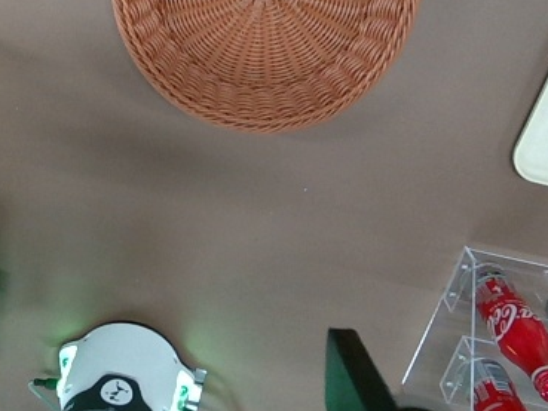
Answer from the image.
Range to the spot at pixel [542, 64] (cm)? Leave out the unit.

62.7

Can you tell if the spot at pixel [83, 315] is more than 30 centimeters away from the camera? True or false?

true

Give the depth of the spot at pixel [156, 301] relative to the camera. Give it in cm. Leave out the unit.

75.6

